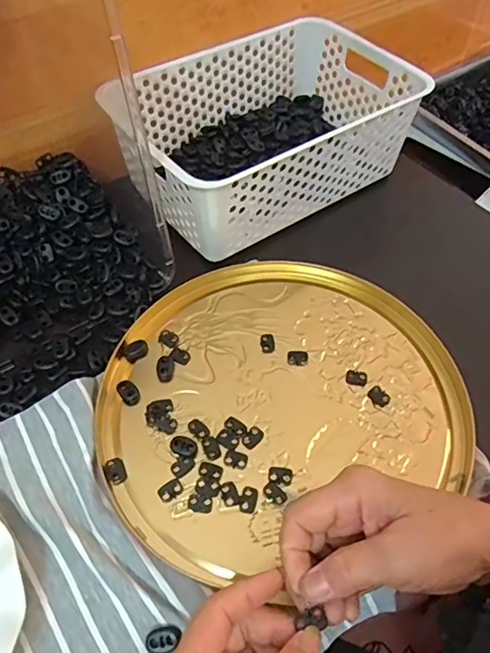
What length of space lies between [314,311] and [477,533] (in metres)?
0.259

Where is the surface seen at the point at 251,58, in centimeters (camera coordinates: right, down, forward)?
(0.8, -32.2, 62.4)

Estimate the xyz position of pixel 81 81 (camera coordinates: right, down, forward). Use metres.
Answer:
(-0.165, -0.247, 0.526)

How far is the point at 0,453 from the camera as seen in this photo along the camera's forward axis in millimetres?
407

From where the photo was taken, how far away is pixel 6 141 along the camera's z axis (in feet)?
1.703

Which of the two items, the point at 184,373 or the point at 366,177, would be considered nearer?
the point at 184,373

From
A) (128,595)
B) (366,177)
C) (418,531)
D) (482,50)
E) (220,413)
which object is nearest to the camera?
(418,531)

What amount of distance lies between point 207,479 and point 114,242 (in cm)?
24.6

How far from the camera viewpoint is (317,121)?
0.662 meters

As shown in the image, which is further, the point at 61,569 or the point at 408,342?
the point at 408,342

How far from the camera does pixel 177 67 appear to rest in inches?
22.59

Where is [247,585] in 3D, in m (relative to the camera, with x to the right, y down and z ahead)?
(0.001, 0.142, 0.285)

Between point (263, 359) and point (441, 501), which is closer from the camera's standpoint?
point (441, 501)

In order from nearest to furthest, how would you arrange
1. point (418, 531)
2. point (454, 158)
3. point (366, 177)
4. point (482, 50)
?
point (418, 531)
point (366, 177)
point (454, 158)
point (482, 50)

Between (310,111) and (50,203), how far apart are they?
0.361 m

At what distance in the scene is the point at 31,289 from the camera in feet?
1.592

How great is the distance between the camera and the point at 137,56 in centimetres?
55.0

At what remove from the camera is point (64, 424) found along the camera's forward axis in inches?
16.39

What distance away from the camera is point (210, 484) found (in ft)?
1.290

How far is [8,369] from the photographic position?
0.445 metres

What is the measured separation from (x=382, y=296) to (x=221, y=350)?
16.2 cm

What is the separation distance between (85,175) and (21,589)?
0.367 metres

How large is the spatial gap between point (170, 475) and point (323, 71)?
53.5 centimetres
